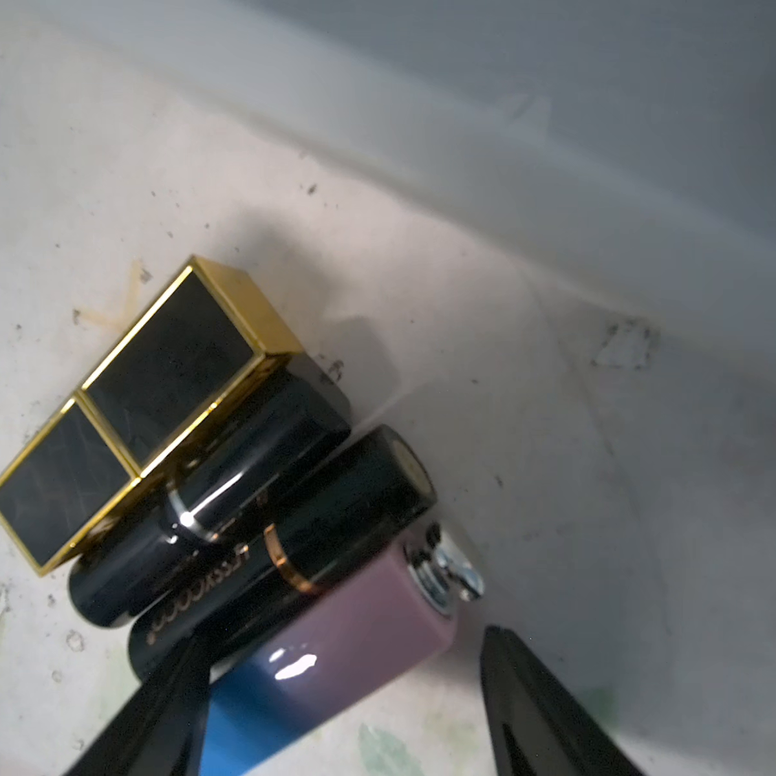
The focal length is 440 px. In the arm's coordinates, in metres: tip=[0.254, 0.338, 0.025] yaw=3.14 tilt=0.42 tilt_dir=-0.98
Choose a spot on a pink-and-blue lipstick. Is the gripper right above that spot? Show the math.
Pink-and-blue lipstick: pixel (346, 639)
Going straight down, the gripper lands at: (338, 651)
Error right in the picture ≈ 0.003 m
Error up in the picture ≈ 0.006 m
Picture right, in the arm's axes = (cos(yaw), sin(yaw)) = (cos(3.14), sin(3.14)) = (-1.000, 0.002)
Picture up, in the arm's axes = (-sin(yaw), cos(yaw)) = (-0.002, -1.000)
Move = error right × picture right + error up × picture up = 0.003 × (-1.000, 0.002) + 0.006 × (-0.002, -1.000) = (-0.003, -0.006) m
Target = tip + move = (0.254, 0.338) + (-0.003, -0.006) = (0.251, 0.332) m
Distance to move = √((-0.003)² + (-0.006)²) = 0.007 m
Lined up (within 0.02 m)? 0.007 < 0.02, so yes
